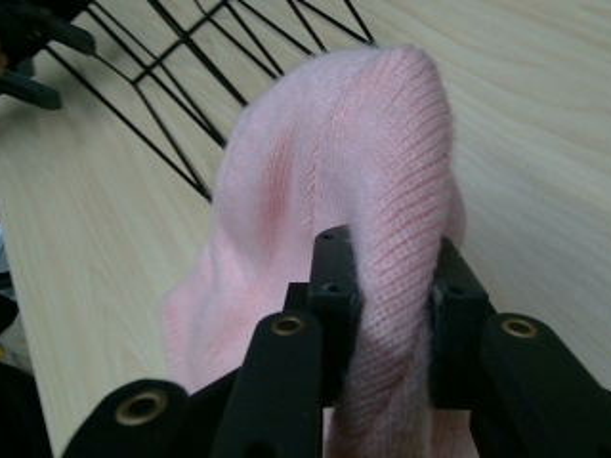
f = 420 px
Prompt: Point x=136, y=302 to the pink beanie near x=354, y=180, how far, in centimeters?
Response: About 24.7 cm apart.

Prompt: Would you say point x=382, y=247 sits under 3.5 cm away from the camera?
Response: no

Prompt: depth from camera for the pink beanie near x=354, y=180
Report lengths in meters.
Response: Depth: 0.089 m.

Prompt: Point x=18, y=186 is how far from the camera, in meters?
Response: 0.417 m or so.

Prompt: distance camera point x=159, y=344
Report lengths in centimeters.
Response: The depth is 26.9 cm.

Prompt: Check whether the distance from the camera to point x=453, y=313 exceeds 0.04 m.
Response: yes

